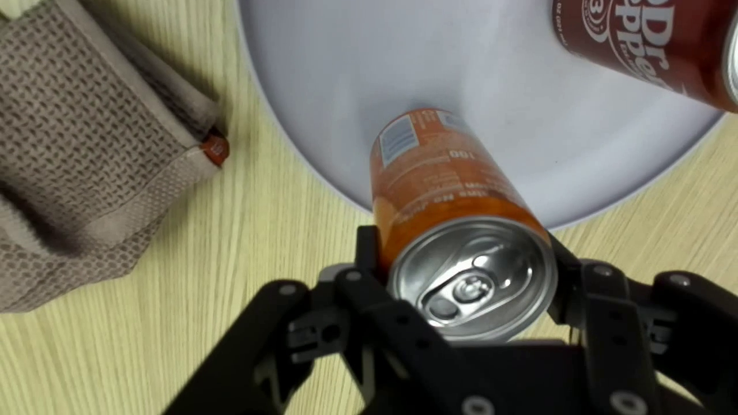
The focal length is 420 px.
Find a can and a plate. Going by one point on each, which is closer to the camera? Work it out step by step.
Can: pixel (467, 261), depth ≈ 13.6 cm
Plate: pixel (583, 130), depth ≈ 24.2 cm
Depths: 13.6 < 24.2
Closer to the camera: can
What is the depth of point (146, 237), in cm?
23.2
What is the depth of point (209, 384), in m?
0.082
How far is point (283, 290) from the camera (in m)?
0.116
